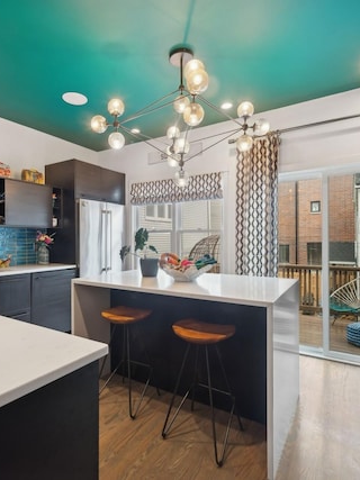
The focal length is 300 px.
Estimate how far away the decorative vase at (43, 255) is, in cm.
403.9
